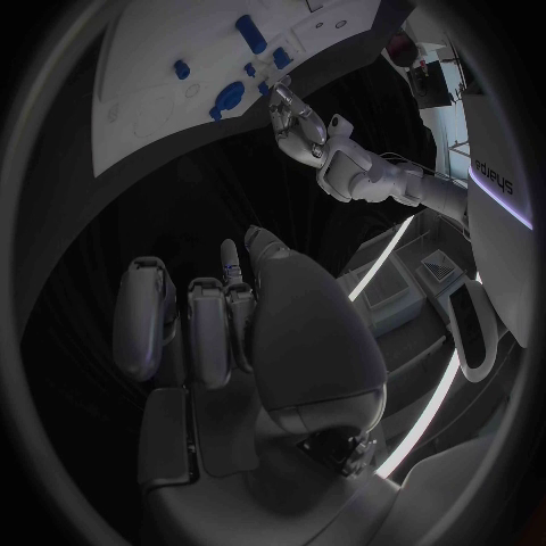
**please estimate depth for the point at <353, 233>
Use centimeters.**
Around 117.9 cm.

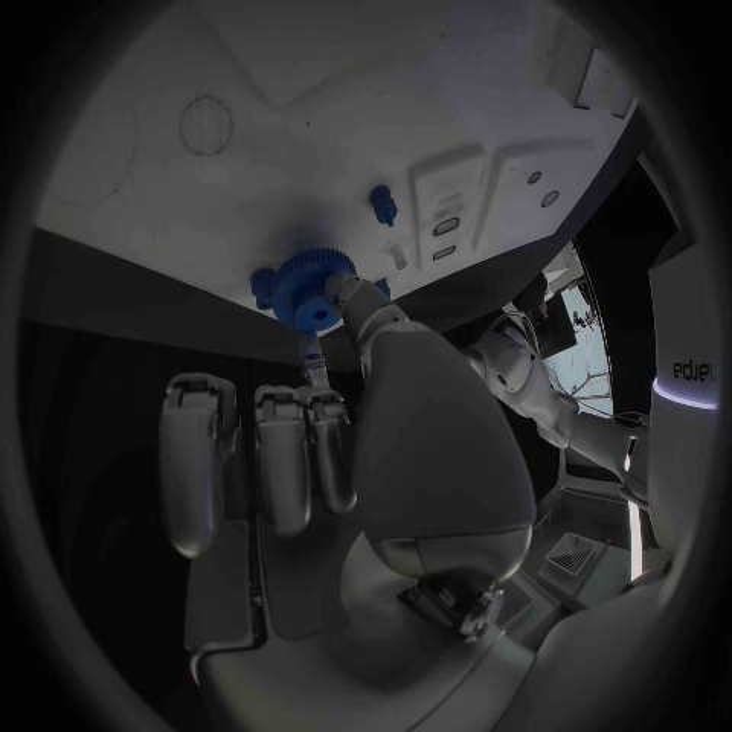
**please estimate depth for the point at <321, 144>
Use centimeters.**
Around 7.8 cm.

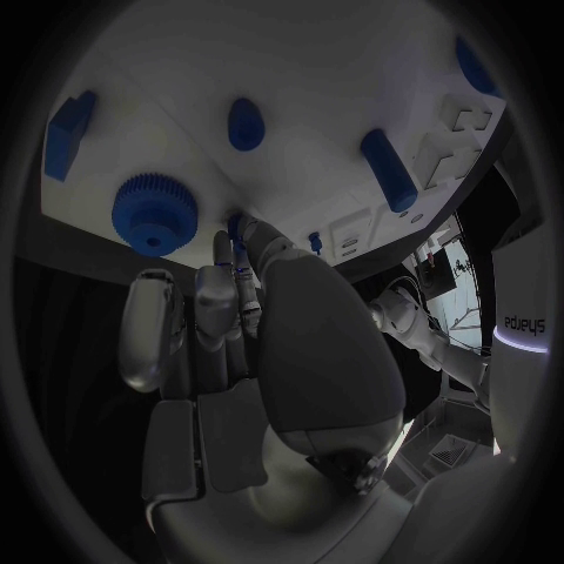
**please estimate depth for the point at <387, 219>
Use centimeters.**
Around 17.7 cm.

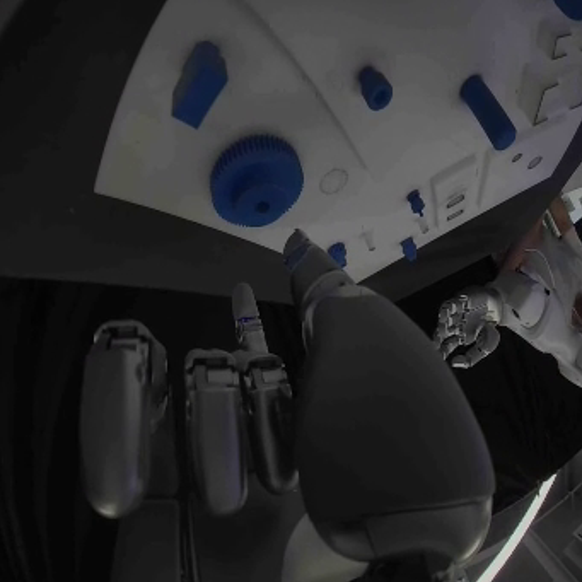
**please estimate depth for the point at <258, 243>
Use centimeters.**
Around 22.1 cm.

